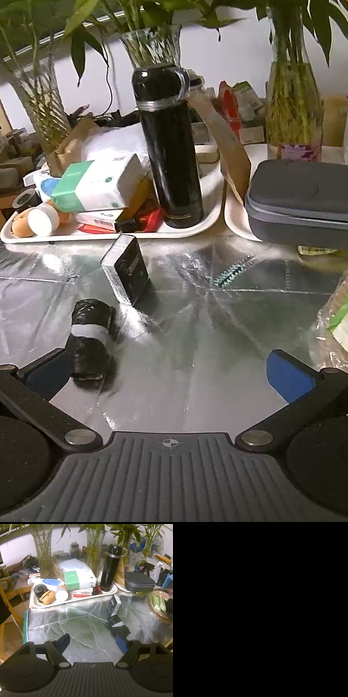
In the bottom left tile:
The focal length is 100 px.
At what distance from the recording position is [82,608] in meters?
0.42

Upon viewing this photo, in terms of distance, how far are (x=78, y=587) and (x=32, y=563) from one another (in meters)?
0.49

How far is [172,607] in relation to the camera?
0.40 meters

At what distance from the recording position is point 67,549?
32.99 inches

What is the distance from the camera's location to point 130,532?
1.350ft

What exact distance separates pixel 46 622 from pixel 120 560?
421 mm

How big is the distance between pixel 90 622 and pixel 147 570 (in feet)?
1.93

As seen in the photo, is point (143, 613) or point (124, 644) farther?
point (143, 613)

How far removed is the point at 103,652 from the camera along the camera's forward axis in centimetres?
30.5

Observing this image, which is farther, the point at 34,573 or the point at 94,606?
the point at 34,573

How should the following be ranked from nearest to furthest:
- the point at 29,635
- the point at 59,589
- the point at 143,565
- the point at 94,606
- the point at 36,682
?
1. the point at 36,682
2. the point at 29,635
3. the point at 59,589
4. the point at 94,606
5. the point at 143,565

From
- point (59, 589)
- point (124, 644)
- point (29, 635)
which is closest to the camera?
point (124, 644)

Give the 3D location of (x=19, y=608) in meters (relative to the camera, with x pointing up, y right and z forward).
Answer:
(0.019, -0.595, 0.730)

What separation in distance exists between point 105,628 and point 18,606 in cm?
76.2

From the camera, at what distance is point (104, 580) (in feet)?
1.52

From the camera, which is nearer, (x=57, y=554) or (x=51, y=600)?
(x=51, y=600)

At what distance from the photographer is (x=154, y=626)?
383 mm

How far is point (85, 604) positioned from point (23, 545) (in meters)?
0.90

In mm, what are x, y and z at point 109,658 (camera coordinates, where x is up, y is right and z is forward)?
(-158, 74, 291)

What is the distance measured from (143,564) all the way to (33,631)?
0.77 meters

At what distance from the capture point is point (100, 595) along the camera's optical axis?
456 mm

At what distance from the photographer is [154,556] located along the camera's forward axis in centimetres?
64.4

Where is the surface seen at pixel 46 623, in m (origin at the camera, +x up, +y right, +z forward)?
(-0.049, -0.155, 0.361)
